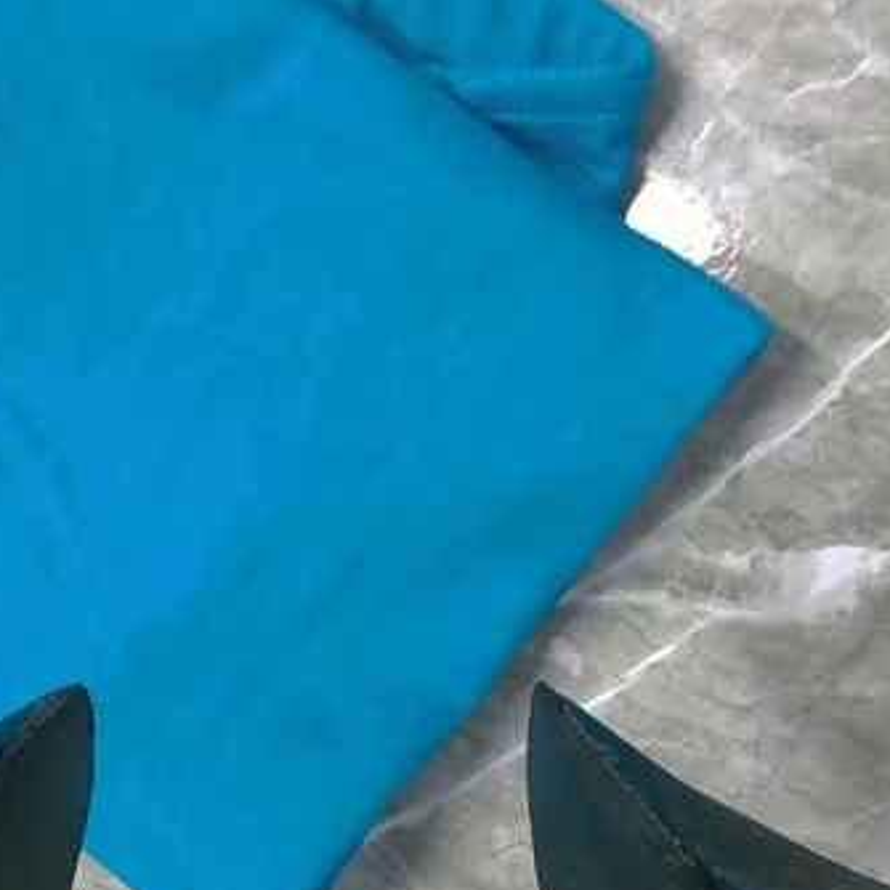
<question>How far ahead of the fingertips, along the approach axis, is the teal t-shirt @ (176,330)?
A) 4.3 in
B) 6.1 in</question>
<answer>A</answer>
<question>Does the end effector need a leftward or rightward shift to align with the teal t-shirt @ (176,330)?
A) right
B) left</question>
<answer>B</answer>
